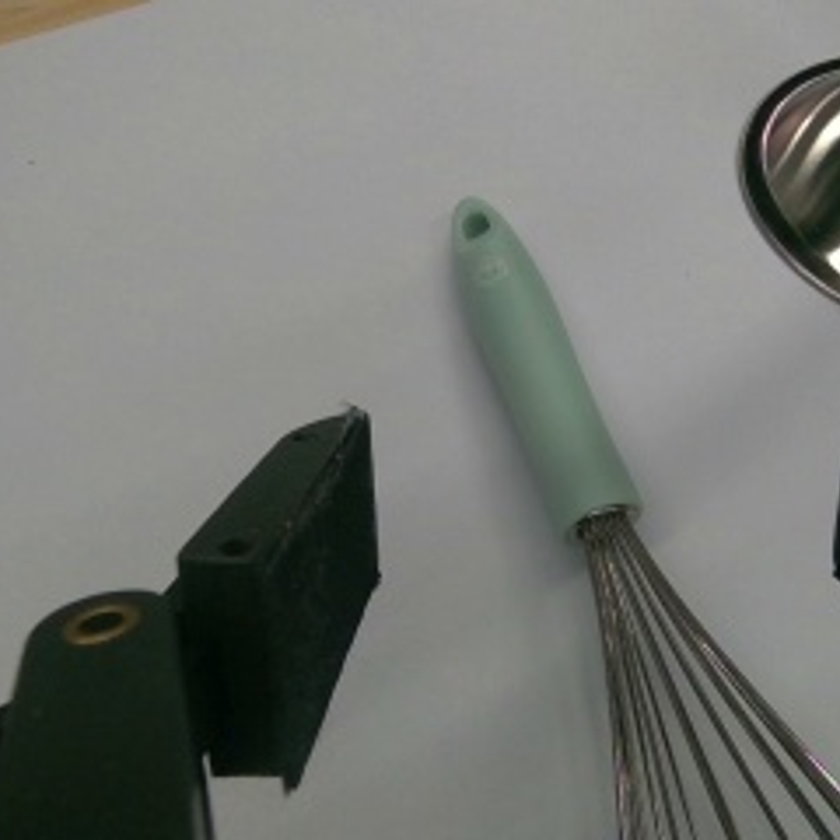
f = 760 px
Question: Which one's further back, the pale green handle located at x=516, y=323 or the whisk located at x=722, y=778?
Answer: pale green handle

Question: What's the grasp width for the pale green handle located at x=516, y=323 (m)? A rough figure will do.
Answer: 0.02

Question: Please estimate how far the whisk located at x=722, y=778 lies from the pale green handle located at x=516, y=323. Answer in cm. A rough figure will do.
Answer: 13

